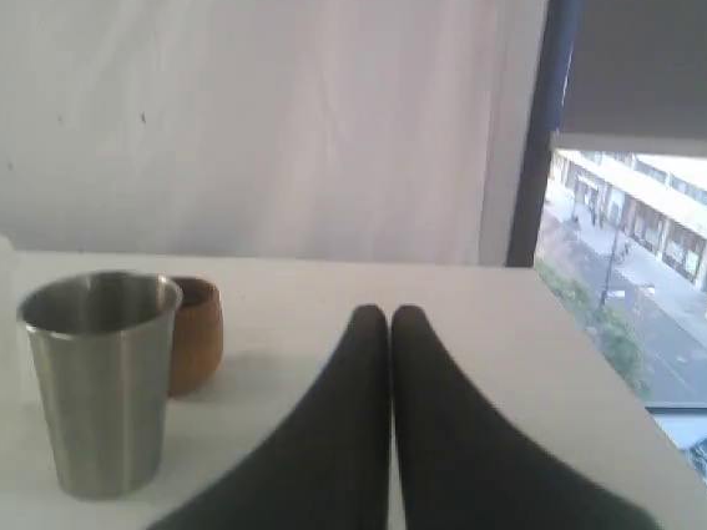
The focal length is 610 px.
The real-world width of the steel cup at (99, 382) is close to 8.5 centimetres.
